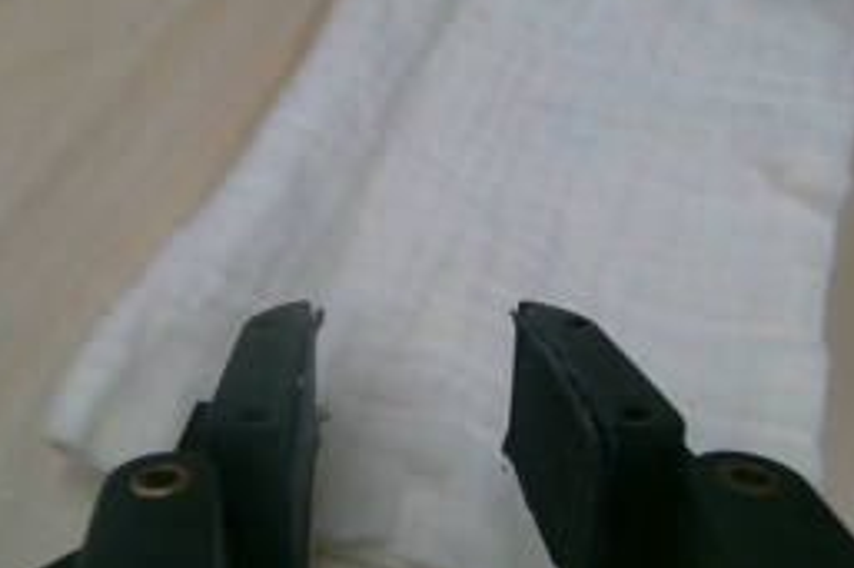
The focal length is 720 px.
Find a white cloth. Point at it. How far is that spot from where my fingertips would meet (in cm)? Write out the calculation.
Where the fingertips would meet: at (407, 363), depth ≈ 11.4 cm
White cloth: at (563, 124), depth ≈ 19.0 cm
Forward = object depth - fingertip depth = 19.0 - 11.4 = 7.6 cm
Right of the fingertips ≈ 4.8 cm
Down from the fingertips ≈ -5.8 cm
Straight-line distance = √(forward² + right² + down²) = √(7.6² + 4.8² + (-5.8)²) = 10.7 cm
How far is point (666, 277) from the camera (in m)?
0.168
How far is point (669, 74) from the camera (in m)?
0.204
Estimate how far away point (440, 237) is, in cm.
16.7
